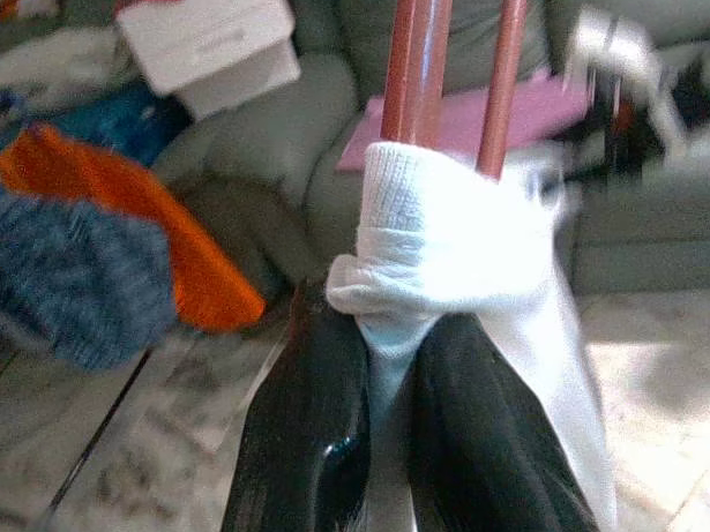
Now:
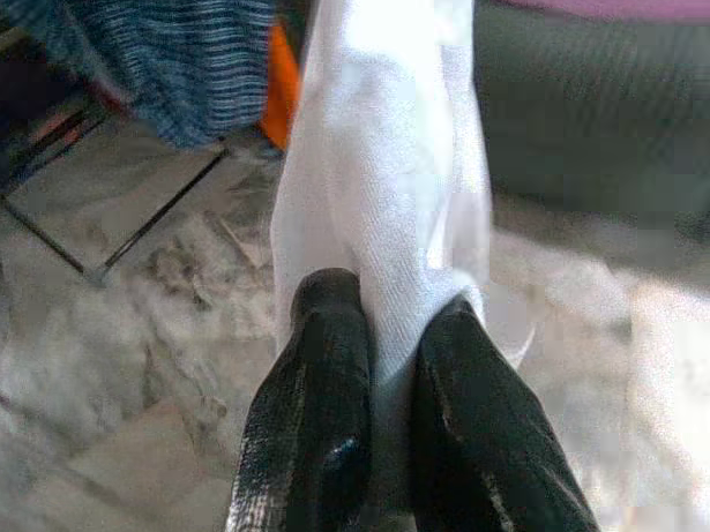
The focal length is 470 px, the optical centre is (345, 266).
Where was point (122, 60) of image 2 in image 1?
[37, 313]
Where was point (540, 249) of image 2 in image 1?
hidden
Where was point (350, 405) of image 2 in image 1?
on the gripper
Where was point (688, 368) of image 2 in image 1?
[619, 411]
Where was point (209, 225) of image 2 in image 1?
[154, 425]
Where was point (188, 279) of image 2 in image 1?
[146, 491]
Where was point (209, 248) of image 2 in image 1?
[160, 449]
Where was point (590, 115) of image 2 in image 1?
hidden
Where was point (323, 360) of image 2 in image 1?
on the gripper
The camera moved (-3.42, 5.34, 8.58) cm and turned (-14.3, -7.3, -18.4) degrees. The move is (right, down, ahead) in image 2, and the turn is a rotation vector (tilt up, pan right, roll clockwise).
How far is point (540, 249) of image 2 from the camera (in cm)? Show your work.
In image 1: hidden, so can't triangulate
Depth by eye ≈ 99.3 cm
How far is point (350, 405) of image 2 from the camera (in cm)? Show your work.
In image 1: it moves with the camera, so can't triangulate
Depth by eye ≈ 5.9 cm
